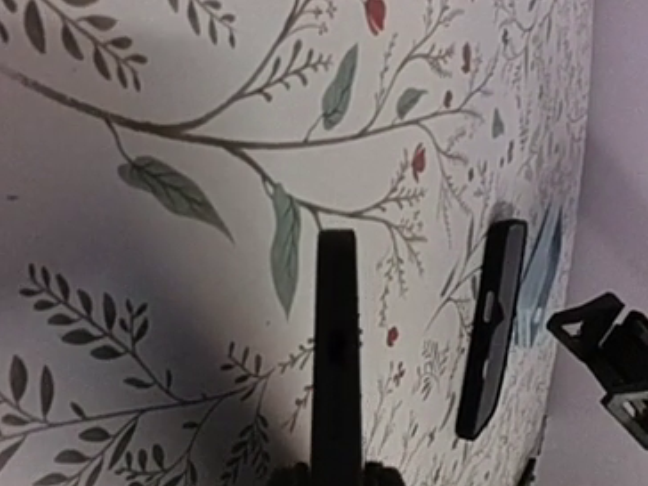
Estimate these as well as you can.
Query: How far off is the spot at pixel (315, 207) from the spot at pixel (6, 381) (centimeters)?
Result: 10.8 centimeters
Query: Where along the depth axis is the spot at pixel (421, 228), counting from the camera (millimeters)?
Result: 265 millimeters
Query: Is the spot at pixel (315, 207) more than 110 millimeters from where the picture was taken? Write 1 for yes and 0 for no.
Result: 1
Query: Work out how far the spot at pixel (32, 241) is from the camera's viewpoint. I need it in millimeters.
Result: 99 millimeters
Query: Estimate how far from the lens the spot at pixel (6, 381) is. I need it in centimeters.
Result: 9.8 centimeters
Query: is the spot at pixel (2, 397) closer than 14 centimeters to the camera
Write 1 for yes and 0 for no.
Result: 1
